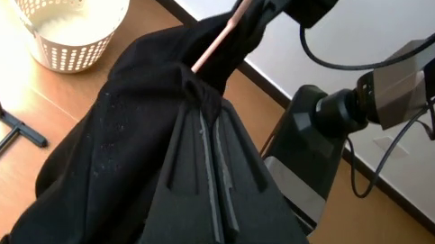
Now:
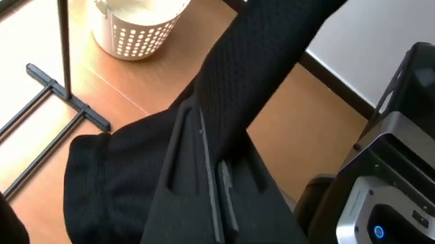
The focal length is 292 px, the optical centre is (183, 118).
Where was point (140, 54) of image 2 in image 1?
[76, 68]
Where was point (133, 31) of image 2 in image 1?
[65, 50]
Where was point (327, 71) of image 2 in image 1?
[264, 79]
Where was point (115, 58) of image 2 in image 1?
[52, 71]
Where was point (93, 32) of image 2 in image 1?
[27, 45]
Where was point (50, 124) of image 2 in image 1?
out of view
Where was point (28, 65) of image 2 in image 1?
out of view
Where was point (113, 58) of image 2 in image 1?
[50, 71]
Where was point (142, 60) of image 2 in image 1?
[80, 73]
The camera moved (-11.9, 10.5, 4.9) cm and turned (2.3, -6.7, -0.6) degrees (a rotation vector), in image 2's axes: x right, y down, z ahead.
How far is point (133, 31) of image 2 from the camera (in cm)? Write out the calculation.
Same point in image 1: (65, 50)
Lens distortion: small
Without the rotation = (65, 50) rotated by (-2.3, 6.7, 0.6) degrees = (105, 64)
Disparity in y = 64 - 31 = 33 px
Pixels from centre = 64 - 118 = -54 px
Depth = (focal length * move down - pixels from centre * move ahead) / disparity = (292 * 10.5 - (-54) * 4.9) / 33 = (3066 - (-264.6)) / 33 = 3330.6 / 33 = 100.9 cm
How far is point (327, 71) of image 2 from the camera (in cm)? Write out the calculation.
Same point in image 1: (264, 79)
Lens distortion: small
Without the rotation = (264, 79) rotated by (-2.3, 6.7, 0.6) degrees = (302, 91)
Disparity in x = 302 - 327 = -25 px
Pixels from centre = 302 - 183 = 119 px
Depth = (focal length * move right - pixels from centre * move ahead) / disparity = (292 * (-11.9) - 119 * 4.9) / (-25) = (-3474.8 - 583.1) / (-25) = -4057.9 / (-25) = 162.3 cm
